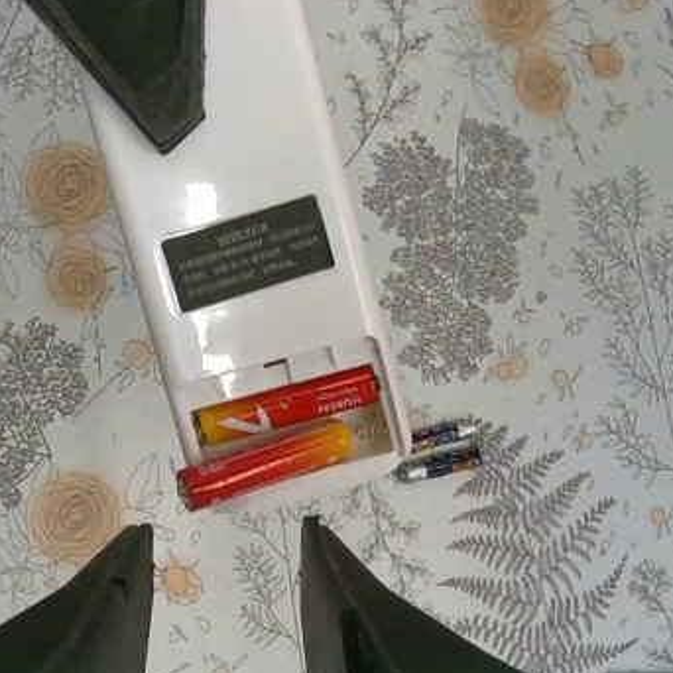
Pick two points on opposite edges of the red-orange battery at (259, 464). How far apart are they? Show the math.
Physical size ≈ 4.2 cm
Edge pixels: (179, 492), (350, 434)
Apparent size = sqrt((350 - 179)^2 + (492 - 434)^2) = 181 px
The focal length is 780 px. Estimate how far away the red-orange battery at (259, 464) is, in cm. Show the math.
Distance from the camera = focal length * physical size / apparent size = 780 * 4.2 / 181 = 18.1 cm
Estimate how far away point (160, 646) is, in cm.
34.8
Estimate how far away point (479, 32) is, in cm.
37.7
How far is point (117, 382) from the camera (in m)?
0.346
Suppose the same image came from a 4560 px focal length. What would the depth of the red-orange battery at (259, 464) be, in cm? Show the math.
Distance from the camera = focal length * physical size / apparent size = 4560 * 4.2 / 181 = 105.8 cm
